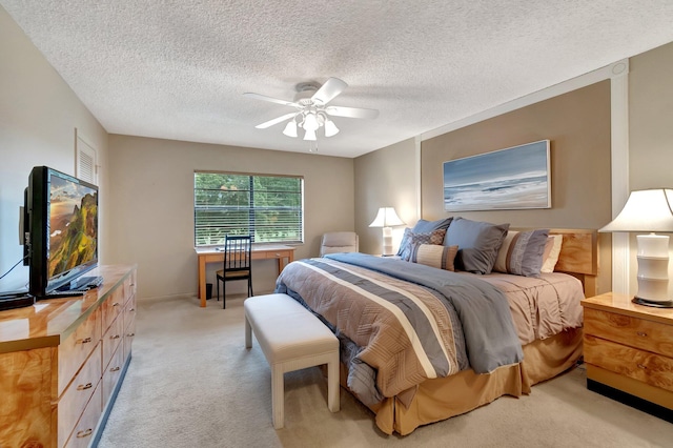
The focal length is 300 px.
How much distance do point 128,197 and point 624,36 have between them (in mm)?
5452

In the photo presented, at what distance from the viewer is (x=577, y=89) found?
257 centimetres

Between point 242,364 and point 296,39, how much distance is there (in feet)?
8.22

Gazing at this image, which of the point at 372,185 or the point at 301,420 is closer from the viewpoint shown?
the point at 301,420

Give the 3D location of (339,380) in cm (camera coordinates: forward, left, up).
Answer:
(194, -2, -101)

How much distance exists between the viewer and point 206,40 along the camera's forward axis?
2012mm

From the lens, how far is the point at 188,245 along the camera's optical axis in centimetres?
464

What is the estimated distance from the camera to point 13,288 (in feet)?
5.75

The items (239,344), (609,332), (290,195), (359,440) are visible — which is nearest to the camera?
(359,440)

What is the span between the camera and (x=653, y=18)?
1.82 m

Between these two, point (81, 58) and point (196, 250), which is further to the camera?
point (196, 250)

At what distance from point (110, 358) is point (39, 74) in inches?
79.2

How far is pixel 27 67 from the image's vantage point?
1948mm

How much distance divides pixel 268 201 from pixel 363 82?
123 inches

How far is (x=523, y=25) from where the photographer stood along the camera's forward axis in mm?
1870

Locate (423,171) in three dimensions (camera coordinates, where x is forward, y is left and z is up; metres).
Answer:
(4.25, -1.23, 0.74)

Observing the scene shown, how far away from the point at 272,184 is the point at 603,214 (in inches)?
173

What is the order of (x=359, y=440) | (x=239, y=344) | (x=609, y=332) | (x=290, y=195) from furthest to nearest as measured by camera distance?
(x=290, y=195), (x=239, y=344), (x=609, y=332), (x=359, y=440)

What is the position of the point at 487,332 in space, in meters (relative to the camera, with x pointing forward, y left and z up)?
(1.78, -0.89, -0.64)

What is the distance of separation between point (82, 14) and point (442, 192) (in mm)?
3696

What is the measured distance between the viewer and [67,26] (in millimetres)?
1872

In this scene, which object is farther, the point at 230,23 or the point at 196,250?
the point at 196,250

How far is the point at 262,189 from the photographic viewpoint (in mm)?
5219
